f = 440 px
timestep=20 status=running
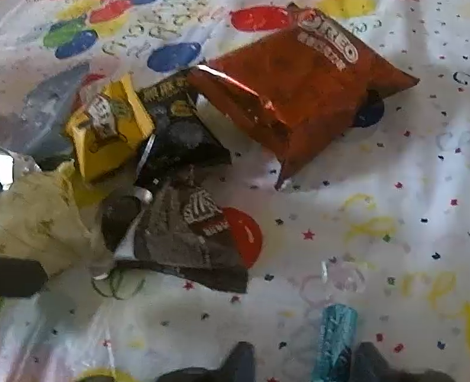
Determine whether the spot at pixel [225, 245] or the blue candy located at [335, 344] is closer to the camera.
The blue candy located at [335, 344] is the nearer one.

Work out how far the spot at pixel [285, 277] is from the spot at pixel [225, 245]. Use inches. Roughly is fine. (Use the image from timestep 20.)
Best guess: 1 in.

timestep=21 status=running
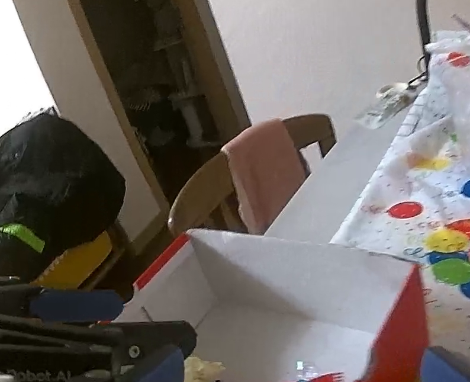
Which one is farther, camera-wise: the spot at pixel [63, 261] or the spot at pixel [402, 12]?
I'd go with the spot at pixel [63, 261].

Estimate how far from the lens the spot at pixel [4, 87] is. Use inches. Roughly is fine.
Roughly 80 in from the viewpoint.

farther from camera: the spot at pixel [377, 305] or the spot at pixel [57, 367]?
The spot at pixel [377, 305] is deeper.

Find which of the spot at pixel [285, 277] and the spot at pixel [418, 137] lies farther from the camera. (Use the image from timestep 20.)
That's the spot at pixel [418, 137].

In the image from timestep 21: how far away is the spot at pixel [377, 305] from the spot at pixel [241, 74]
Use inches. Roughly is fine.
Roughly 41 in.

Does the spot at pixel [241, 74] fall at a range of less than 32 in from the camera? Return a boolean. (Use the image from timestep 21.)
False

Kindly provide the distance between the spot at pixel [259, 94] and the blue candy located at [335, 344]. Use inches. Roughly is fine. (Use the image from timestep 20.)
It comes to 5 in.

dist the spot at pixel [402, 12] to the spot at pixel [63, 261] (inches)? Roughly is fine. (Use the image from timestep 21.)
61 in

